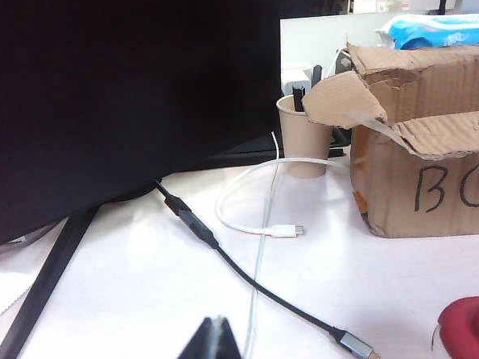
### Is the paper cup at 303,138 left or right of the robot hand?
right

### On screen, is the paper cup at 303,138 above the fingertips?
yes

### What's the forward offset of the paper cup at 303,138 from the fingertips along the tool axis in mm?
356

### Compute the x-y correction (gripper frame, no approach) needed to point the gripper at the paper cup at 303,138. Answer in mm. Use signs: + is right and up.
67, -89

